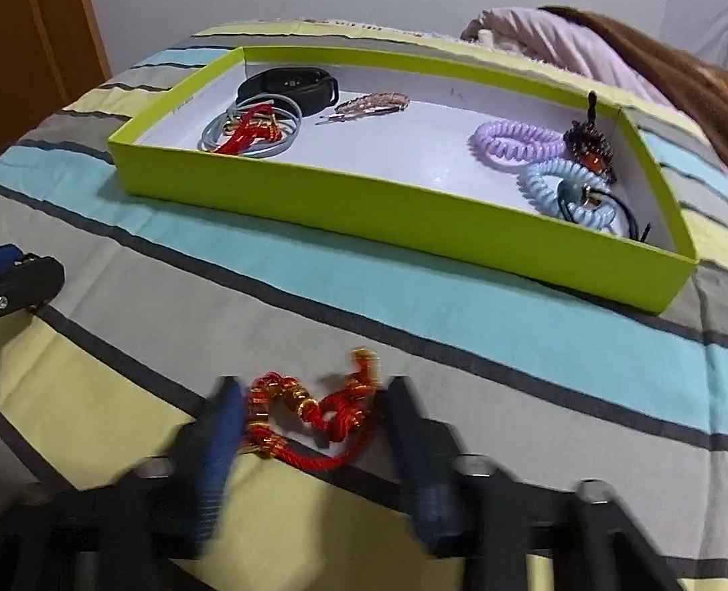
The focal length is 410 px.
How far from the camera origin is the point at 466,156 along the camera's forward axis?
0.703 ft

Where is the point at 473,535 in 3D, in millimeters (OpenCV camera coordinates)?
(22, 45, 66)

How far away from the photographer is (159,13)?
3.041 feet

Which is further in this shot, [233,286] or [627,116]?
[627,116]

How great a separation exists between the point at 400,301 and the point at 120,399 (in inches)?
4.25

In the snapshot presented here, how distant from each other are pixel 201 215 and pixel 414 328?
11.1 centimetres

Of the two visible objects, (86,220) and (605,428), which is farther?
(86,220)

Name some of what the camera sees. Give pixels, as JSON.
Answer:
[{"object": "red knotted bracelet", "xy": [313, 415]}]

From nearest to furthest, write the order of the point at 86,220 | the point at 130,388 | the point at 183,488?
the point at 183,488
the point at 130,388
the point at 86,220

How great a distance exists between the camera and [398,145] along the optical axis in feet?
0.719

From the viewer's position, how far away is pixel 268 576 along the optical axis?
3.63 inches

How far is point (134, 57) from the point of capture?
3.348 ft

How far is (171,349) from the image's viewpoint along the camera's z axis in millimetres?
136

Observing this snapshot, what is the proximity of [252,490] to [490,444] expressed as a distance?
0.074 meters

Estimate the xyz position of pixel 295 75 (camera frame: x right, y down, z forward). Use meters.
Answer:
(-0.044, -0.151, 0.251)

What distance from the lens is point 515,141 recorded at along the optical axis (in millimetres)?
231

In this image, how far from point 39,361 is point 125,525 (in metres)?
0.113

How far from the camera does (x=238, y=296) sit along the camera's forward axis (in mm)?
152
